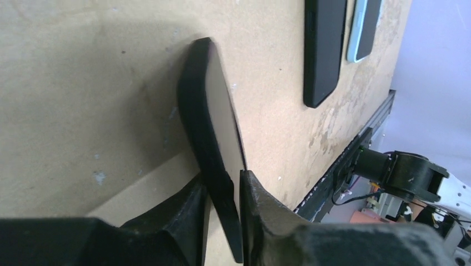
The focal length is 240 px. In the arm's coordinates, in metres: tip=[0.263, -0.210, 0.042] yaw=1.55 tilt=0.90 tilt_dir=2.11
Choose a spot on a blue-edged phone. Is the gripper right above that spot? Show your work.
Blue-edged phone: at (357, 55)
Where the gripper would land: (191, 156)
Gap right in the image: about 0.275 m
Gap up in the image: about 0.056 m
Image right, in the arm's axes = (cos(yaw), sin(yaw)) = (cos(1.55), sin(1.55)) = (0.021, 1.000)
Image up, in the arm's axes = (-sin(yaw), cos(yaw)) = (-1.000, 0.021)
Move = gap right * image right + gap up * image up = 0.275 * (0.021, 1.000) + 0.056 * (-1.000, 0.021) = (-0.050, 0.276) m
New position = tip + move = (0.263, -0.210) + (-0.050, 0.276) = (0.213, 0.066) m
Distance to move = sqrt((-0.050)^2 + 0.276^2) = 0.280 m
Lined up (within 0.02 m)? 0.280 >= 0.02, so no
